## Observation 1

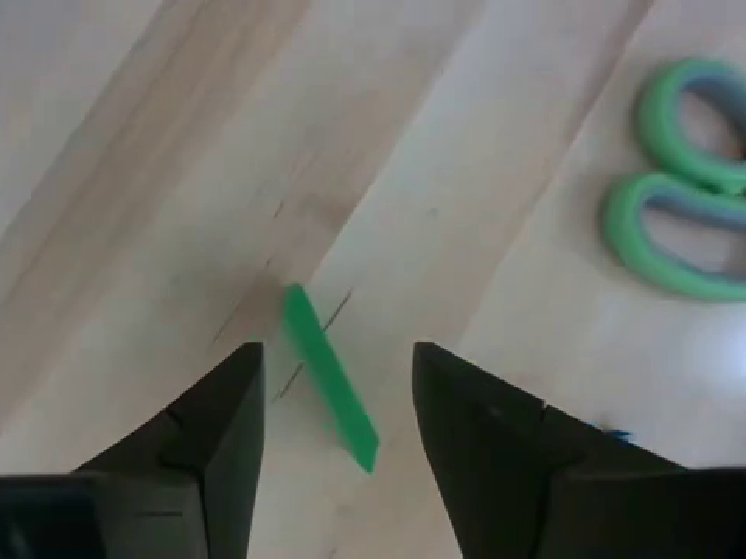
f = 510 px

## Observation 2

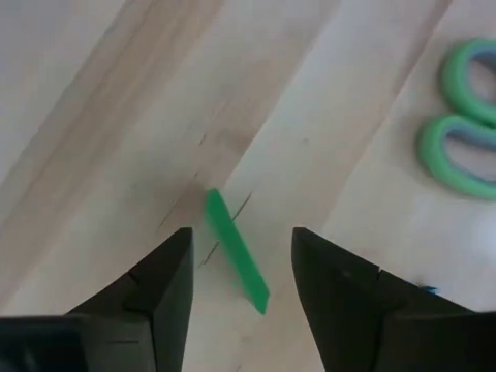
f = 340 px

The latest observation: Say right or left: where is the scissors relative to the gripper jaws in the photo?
Right.
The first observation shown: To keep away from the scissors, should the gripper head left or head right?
Left.
